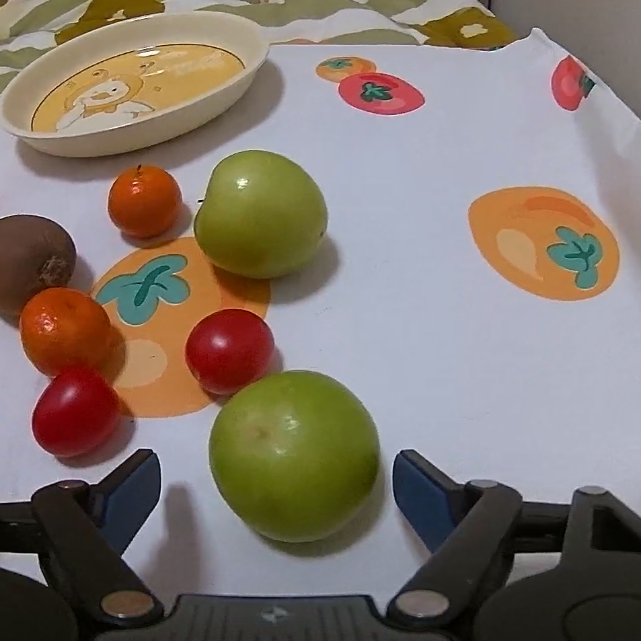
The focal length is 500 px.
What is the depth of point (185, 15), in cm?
35.2
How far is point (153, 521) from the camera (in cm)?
16.8
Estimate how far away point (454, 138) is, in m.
0.28
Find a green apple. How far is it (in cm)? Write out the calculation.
Pixel: (292, 446)
Edge pixels: (235, 394), (355, 514)
Span in pixels = sqrt((355 - 235)**2 + (514 - 394)**2) = 170 px
Actual span ~ 5.0 cm
Depth = focal length * actual span / span in pixels = 500 * 5.0 / 170 = 14.7 cm
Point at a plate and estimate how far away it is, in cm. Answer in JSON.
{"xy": [139, 82], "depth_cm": 33.6}
